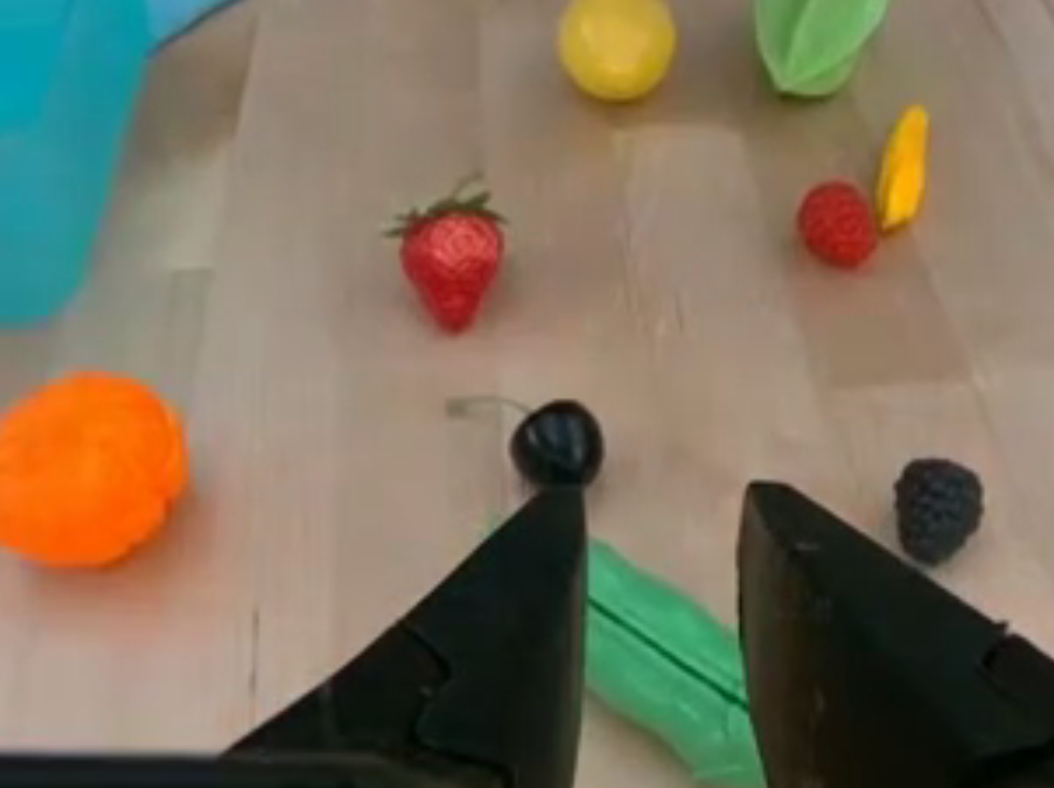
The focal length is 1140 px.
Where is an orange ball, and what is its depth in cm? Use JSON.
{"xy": [82, 464], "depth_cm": 27.8}
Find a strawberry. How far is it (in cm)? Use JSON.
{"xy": [449, 236], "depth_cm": 34.2}
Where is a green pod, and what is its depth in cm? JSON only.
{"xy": [667, 677], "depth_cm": 24.9}
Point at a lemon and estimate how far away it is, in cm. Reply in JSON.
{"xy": [618, 33], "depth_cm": 40.3}
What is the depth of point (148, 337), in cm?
35.4
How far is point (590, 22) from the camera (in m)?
0.407
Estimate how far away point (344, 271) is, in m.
0.371
